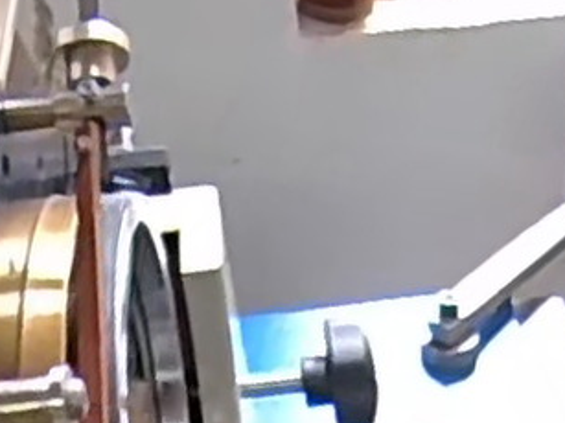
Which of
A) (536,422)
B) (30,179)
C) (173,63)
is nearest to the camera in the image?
(30,179)

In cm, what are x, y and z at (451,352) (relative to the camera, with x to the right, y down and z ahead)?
(10.7, 8.9, 80.7)

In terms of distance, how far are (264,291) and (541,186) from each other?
0.760 feet

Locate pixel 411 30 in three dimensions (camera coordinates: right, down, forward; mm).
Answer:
(94, -132, 932)

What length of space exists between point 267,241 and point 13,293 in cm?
56.5

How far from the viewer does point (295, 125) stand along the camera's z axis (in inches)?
37.91

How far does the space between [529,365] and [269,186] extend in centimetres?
26.1

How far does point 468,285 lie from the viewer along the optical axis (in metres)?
0.826

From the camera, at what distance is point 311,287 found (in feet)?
3.318

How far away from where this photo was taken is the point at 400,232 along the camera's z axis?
99.5 cm

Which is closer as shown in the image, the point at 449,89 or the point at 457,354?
the point at 457,354

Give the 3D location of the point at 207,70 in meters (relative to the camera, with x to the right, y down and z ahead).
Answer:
(-0.055, -0.103, 0.932)

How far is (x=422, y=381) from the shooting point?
821 millimetres

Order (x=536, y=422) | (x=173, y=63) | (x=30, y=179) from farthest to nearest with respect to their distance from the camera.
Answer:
(x=173, y=63) > (x=536, y=422) > (x=30, y=179)

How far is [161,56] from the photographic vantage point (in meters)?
0.917

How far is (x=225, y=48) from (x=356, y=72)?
99mm

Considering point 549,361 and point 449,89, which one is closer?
point 549,361

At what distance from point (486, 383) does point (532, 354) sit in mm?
38

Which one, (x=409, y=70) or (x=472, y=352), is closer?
(x=472, y=352)

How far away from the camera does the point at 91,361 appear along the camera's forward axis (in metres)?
0.404

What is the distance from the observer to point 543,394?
0.805m

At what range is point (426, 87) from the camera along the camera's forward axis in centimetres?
94.6

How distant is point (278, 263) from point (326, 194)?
6.9 cm
